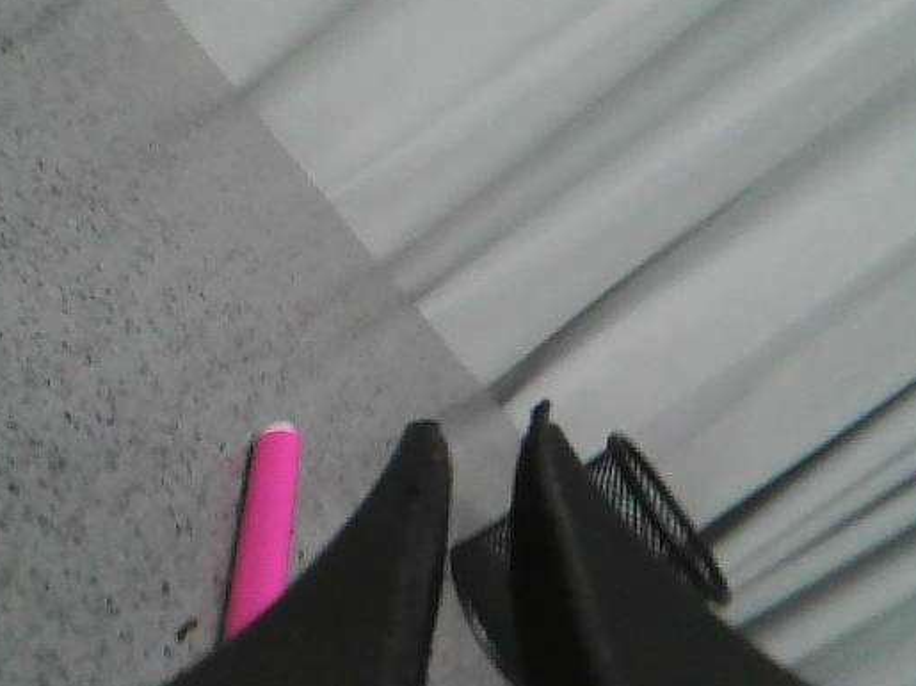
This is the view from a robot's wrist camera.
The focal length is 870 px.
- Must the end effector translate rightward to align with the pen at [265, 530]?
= no
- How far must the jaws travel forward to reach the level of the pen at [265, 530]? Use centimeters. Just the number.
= 12.5
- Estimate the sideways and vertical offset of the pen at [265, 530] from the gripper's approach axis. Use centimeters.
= 6.6 to the left, 10.8 down
